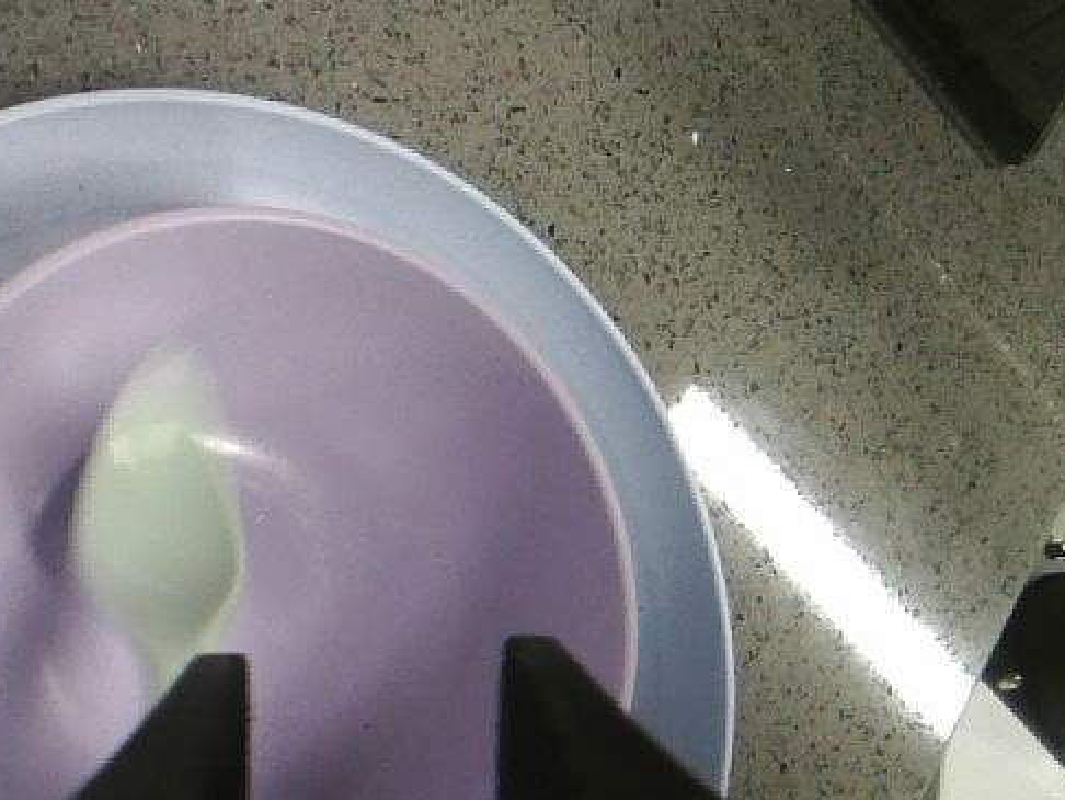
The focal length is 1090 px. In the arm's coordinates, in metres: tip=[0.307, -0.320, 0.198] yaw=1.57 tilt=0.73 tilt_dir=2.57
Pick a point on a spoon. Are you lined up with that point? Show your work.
Spoon: pixel (158, 533)
Spot straight below the gripper: (127, 697)
Offset right in the picture ~ 0.004 m
Offset up in the picture ~ 0.033 m
Picture right, in the arm's axes = (cos(yaw), sin(yaw)) = (cos(1.57), sin(1.57)) = (0.001, 1.000)
Picture up, in the arm's axes = (-sin(yaw), cos(yaw)) = (-1.000, 0.001)
Move = offset right * picture right + offset up * picture up = 0.004 * (0.001, 1.000) + 0.033 * (-1.000, 0.001) = (-0.033, 0.004) m
New position = tip + move = (0.307, -0.320) + (-0.033, 0.004) = (0.274, -0.316) m
Length of the move = sqrt((-0.033)**2 + 0.004**2) = 0.033 m
Lined up (within 0.02 m)? 0.033 >= 0.02, so no
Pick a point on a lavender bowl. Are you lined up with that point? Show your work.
Lavender bowl: pixel (430, 511)
Spot straight below the gripper: (127, 697)
Offset right in the picture ~ 0.057 m
Offset up in the picture ~ 0.038 m
Picture right, in the arm's axes = (cos(yaw), sin(yaw)) = (cos(1.57), sin(1.57)) = (0.001, 1.000)
Picture up, in the arm's axes = (-sin(yaw), cos(yaw)) = (-1.000, 0.001)
Move = offset right * picture right + offset up * picture up = 0.057 * (0.001, 1.000) + 0.038 * (-1.000, 0.001) = (-0.038, 0.057) m
New position = tip + move = (0.307, -0.320) + (-0.038, 0.057) = (0.269, -0.263) m
Length of the move = sqrt((-0.038)**2 + 0.057**2) = 0.069 m
Lined up (within 0.02 m)? 0.069 >= 0.02, so no
